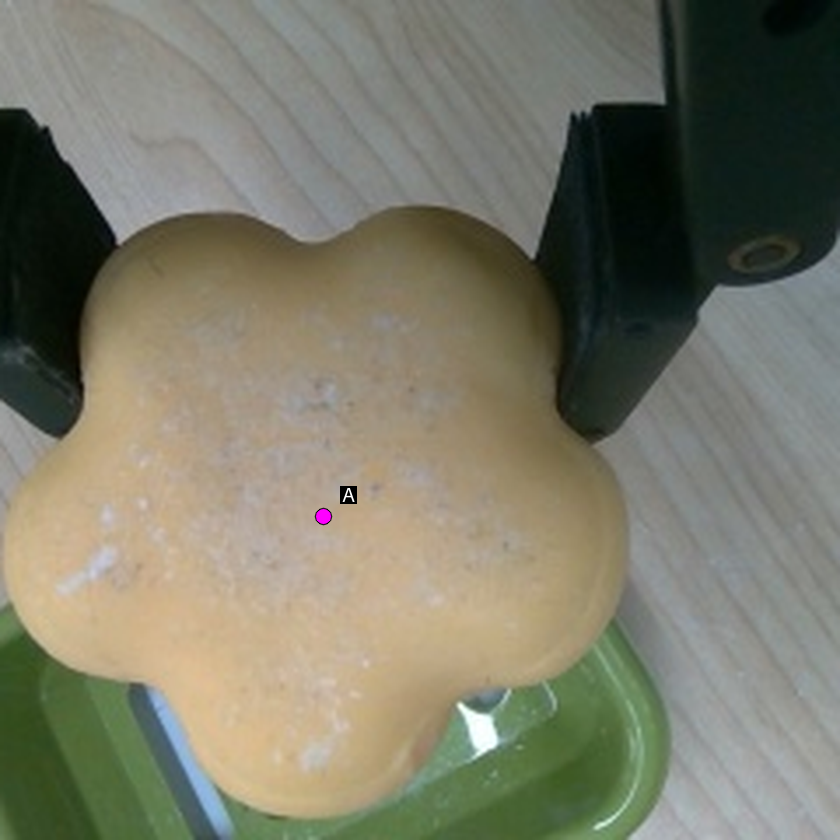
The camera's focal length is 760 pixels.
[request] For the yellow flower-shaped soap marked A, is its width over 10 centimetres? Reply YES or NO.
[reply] NO
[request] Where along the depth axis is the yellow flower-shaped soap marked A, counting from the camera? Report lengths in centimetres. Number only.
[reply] 7
